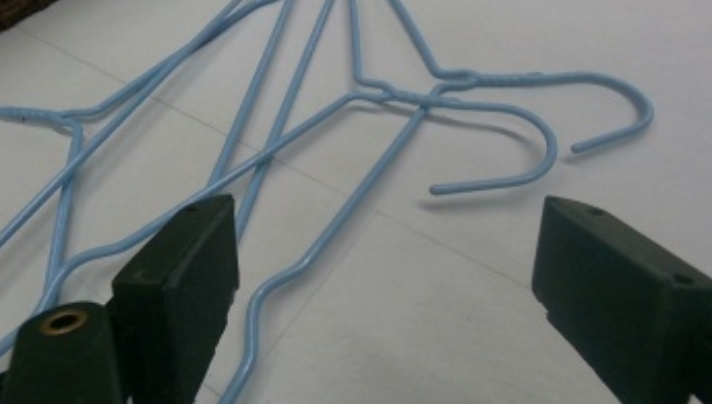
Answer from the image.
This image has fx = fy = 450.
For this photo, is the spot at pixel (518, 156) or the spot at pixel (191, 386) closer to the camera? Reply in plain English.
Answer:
The spot at pixel (191, 386) sits closer.
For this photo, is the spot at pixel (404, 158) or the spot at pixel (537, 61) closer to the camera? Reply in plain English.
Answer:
The spot at pixel (404, 158) sits closer.
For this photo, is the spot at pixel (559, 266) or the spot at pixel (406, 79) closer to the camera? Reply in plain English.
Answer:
The spot at pixel (559, 266) sits closer.
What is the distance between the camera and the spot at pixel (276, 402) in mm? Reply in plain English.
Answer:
Looks like 148mm.
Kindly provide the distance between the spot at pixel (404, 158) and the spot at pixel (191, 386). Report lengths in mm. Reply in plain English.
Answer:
Roughly 155mm.
